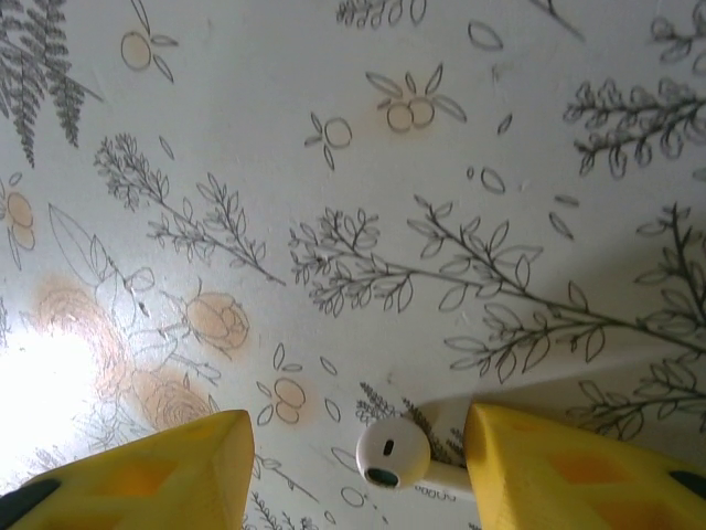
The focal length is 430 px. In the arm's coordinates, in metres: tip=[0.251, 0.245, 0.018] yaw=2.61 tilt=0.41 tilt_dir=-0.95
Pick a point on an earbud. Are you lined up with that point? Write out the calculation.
Earbud: at (393, 452)
Where the gripper would land: (371, 412)
Error right in the image ≈ 0.007 m
Error up in the image ≈ -0.004 m
Image right, in the arm's axes = (cos(yaw), sin(yaw)) = (cos(2.61), sin(2.61)) = (-0.862, 0.507)
Image up, in the arm's axes = (-sin(yaw), cos(yaw)) = (-0.507, -0.862)
Move = error right · image right + error up · image up = 0.007 · (-0.862, 0.507) + (-0.004) · (-0.507, -0.862) = (-0.004, 0.007) m
Goal = tip + move = (0.251, 0.245) + (-0.004, 0.007) = (0.247, 0.252) m
Length of the move = √((-0.004)² + 0.007²) = 0.008 m
Lined up (within 0.02 m)? 0.008 < 0.02, so yes
